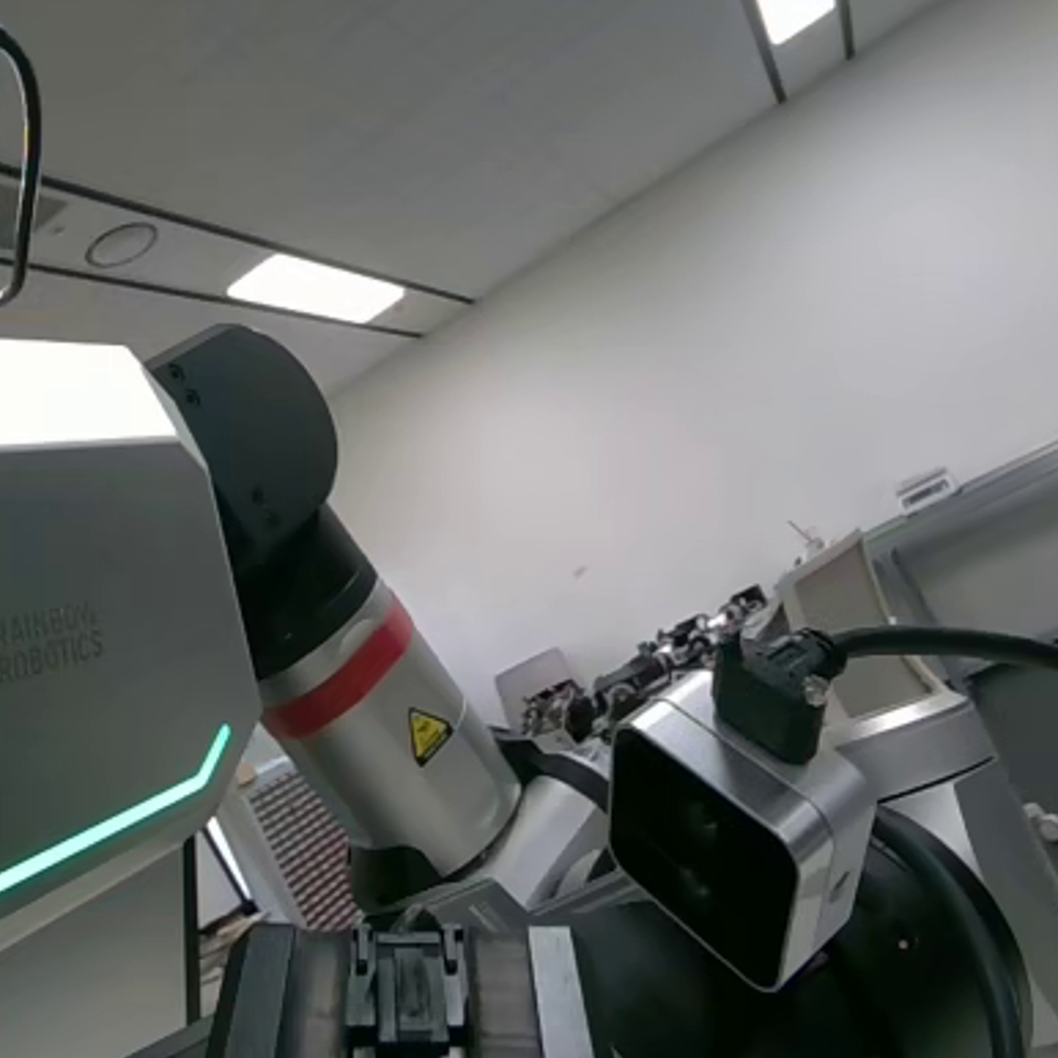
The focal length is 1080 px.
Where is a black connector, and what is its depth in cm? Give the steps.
Pixel: (779, 697)
Opposite edges: (712, 668), (822, 703)
Apparent size = sqrt((822 - 712)^2 + (703 - 668)^2) = 115 px
Physical size: about 2.0 cm
Depth = focal length * physical size / apparent size = 1080 * 2.0 / 115 = 18.8 cm
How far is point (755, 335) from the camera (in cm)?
511.7
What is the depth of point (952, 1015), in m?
0.238
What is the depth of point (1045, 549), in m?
4.327
